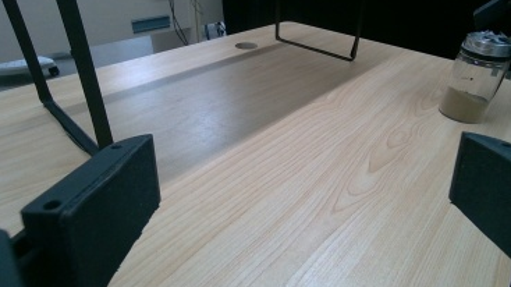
Question: How long is the small shaker jar in reality?
Answer: roughly 4 inches

Question: distance from camera to the small shaker jar?
Answer: roughly 14 inches

